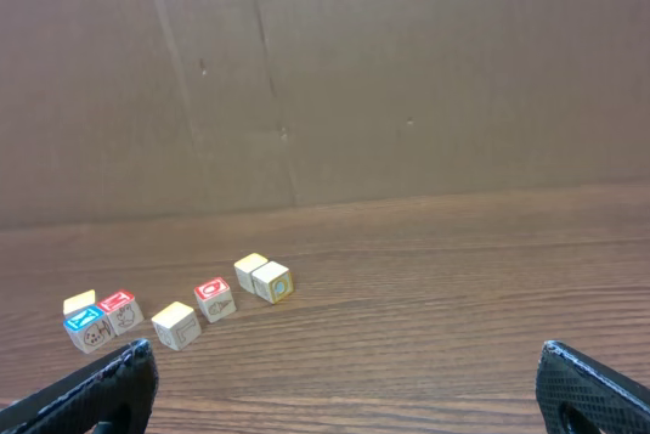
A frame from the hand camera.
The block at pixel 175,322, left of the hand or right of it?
left
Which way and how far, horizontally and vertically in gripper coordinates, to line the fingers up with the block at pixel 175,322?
6.3 in left, 6.8 in down
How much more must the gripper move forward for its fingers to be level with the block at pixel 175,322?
8.7 in
